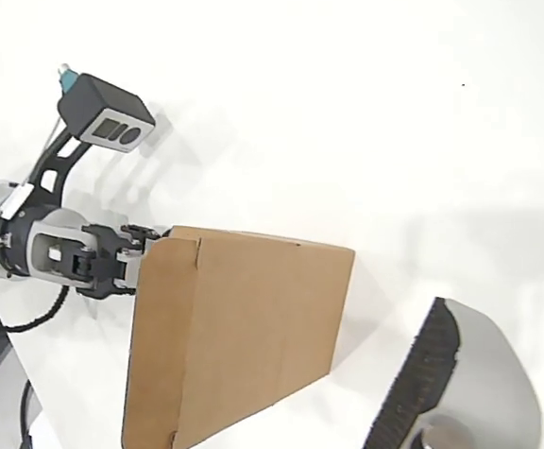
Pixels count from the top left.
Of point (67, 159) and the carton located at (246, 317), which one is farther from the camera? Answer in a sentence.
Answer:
The farther one is point (67, 159).
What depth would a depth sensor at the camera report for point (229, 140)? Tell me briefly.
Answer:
Roughly 34.2 cm.
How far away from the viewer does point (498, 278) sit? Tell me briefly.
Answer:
25.3 cm.
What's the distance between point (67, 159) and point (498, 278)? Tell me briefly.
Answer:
30.9 cm
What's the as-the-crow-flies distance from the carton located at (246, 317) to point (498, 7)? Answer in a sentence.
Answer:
It's about 21.5 cm.
